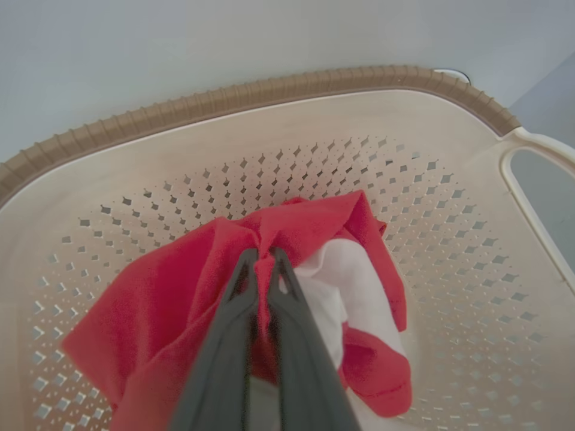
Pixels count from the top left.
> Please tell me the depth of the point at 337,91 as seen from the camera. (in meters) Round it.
Approx. 0.19 metres
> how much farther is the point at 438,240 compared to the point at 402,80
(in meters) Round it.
Approx. 0.07 metres
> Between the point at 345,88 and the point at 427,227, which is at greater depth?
The point at 427,227
